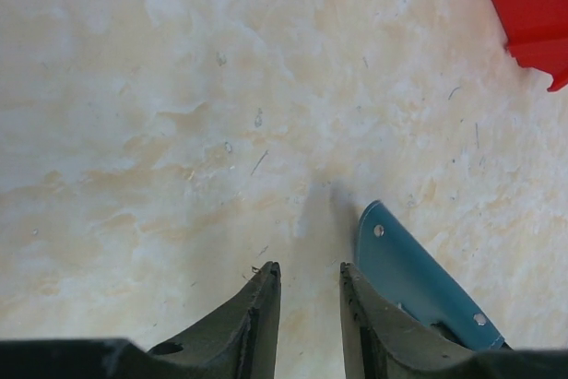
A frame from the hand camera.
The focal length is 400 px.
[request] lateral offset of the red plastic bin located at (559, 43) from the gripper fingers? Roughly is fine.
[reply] right by 207 mm
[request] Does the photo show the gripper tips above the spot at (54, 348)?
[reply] yes
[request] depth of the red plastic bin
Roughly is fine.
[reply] 326 mm
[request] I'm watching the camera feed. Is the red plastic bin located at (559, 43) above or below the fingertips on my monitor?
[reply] above
